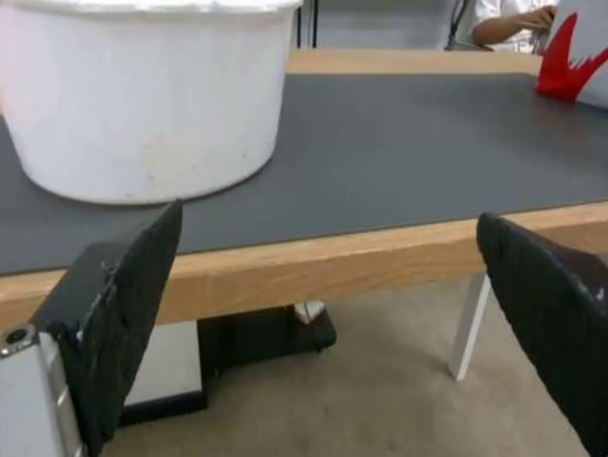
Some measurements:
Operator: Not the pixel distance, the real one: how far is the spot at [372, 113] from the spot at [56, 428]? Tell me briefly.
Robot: Around 17.4 in, point to point.
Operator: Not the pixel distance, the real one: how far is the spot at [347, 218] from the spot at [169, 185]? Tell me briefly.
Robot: Around 4.6 in, point to point.
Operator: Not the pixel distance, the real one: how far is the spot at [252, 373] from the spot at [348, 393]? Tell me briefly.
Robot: Around 12.1 in, point to point.
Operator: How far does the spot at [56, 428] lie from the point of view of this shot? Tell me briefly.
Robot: 2.5 in from the camera.
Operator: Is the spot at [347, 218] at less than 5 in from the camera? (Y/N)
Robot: N
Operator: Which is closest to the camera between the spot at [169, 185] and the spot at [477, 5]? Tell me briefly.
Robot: Looks like the spot at [169, 185].
